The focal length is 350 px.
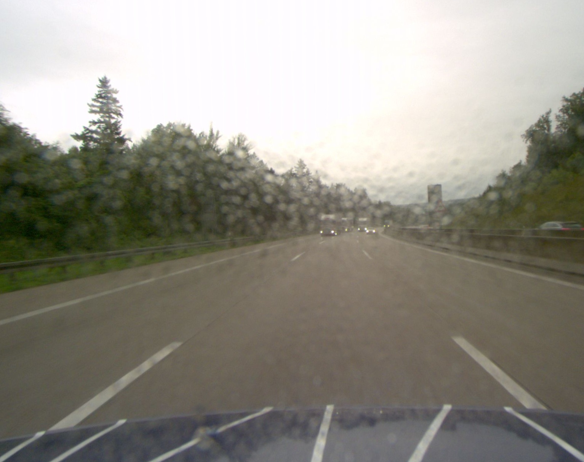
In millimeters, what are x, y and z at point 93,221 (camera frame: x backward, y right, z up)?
(-22669, -11835, 600)

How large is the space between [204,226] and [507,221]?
5762 cm

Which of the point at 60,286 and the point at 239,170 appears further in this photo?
the point at 239,170

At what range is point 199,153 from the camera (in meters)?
45.4

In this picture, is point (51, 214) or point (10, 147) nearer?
point (10, 147)

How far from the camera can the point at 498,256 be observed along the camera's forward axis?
1346 cm

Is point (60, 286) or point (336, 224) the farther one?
point (336, 224)

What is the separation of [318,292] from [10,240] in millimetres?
15772

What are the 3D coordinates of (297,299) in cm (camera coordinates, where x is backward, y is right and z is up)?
(-821, 18, -162)

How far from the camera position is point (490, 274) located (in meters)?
10.6

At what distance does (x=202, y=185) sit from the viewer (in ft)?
137

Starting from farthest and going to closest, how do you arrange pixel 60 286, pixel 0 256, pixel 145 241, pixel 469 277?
pixel 145 241
pixel 0 256
pixel 60 286
pixel 469 277

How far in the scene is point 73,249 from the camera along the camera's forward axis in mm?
19713

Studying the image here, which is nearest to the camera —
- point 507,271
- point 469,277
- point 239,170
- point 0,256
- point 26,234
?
point 469,277

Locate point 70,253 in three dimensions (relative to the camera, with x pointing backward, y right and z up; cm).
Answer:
(-1959, -1137, -117)

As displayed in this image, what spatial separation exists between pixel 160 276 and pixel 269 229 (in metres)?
46.1

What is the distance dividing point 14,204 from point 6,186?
3.40 ft

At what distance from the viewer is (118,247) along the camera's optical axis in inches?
868

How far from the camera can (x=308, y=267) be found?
14.6m

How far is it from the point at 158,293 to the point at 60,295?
113 inches

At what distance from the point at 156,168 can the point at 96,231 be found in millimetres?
12328

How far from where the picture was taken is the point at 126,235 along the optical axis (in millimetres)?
27034

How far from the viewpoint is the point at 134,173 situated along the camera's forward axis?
3065 cm
